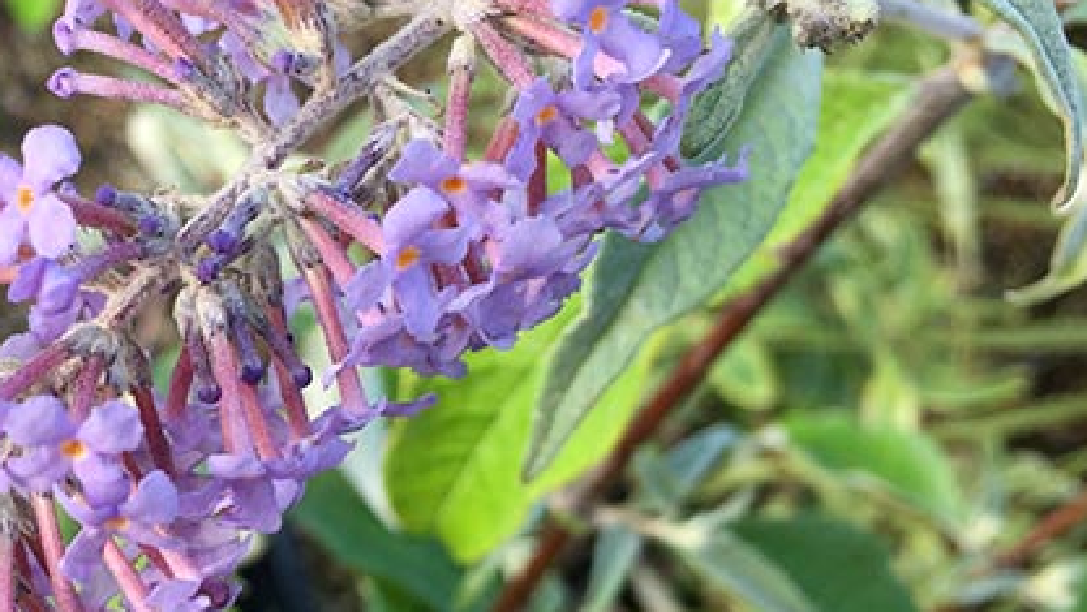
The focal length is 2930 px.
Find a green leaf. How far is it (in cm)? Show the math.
Pixel: (692, 246)
Opposite edges: (525, 470), (811, 53)
Size in pixels = sqrt((811 - 525)^2 + (470 - 53)^2) = 506 px
Real size: about 4.7 cm
Depth = focal length * real size / size in pixels = 2930 * 4.7 / 506 = 27.2 cm
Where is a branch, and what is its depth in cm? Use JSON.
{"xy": [712, 347], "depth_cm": 36.4}
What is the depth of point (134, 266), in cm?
25.8
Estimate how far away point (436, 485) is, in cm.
34.5
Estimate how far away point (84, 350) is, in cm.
25.4
